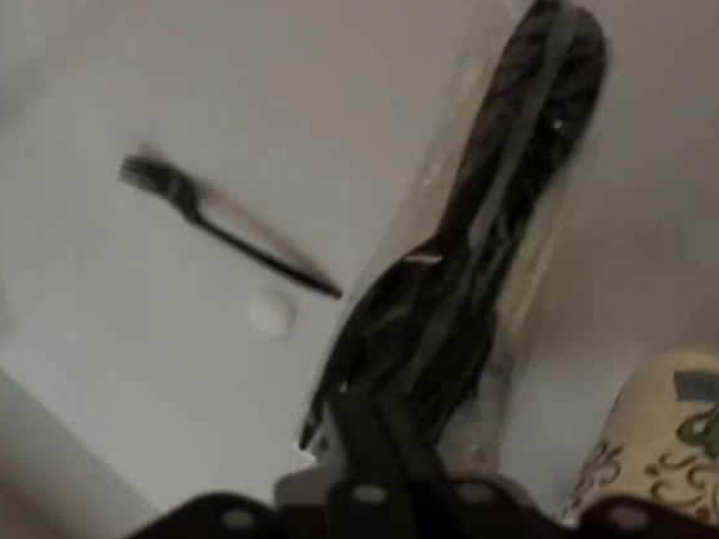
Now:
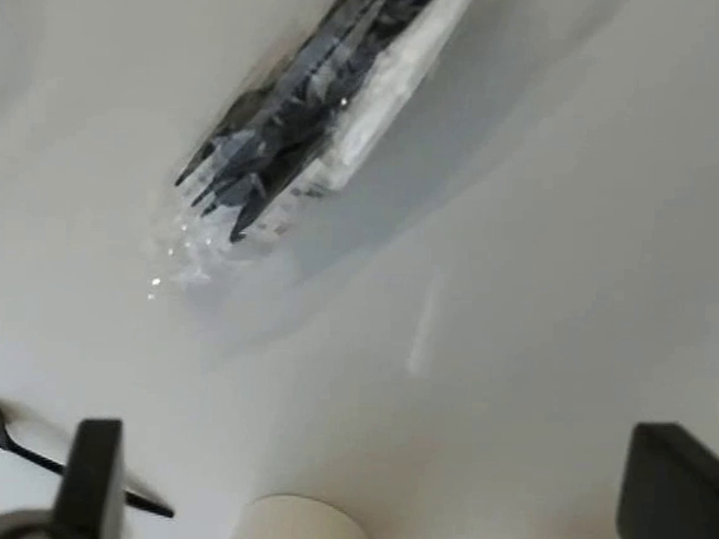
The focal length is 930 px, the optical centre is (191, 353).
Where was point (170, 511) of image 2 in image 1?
[338, 292]
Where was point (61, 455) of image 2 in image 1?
[249, 237]
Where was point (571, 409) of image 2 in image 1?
out of view
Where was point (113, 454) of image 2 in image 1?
on the gripper
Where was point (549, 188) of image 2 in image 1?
out of view
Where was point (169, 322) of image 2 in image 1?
[368, 111]
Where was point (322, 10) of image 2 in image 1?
out of view
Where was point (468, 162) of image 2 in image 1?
out of view
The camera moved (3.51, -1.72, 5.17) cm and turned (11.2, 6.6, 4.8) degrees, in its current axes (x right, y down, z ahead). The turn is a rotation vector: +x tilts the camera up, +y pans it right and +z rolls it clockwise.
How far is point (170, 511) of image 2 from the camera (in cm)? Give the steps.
Same point in image 1: (338, 292)
Lens distortion: small
With the camera's turn undone = (338, 292) rotated by (-11.2, -6.6, -4.8) degrees = (232, 467)
Parallax in x = 232 − 170 = 62 px
Pixels from centre = 232 − 191 = 41 px
Depth = (focal length × move right − pixels from centre × move ahead) / parallax = (930 × 3.51 − 41 × 5.17) / 62 = (3264.3 − 211.97) / 62 = 3052.33 / 62 = 49.2 cm
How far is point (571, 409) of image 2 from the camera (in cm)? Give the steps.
Same point in image 1: out of view, so can't triangulate
Estimated depth ≈ 35.8 cm
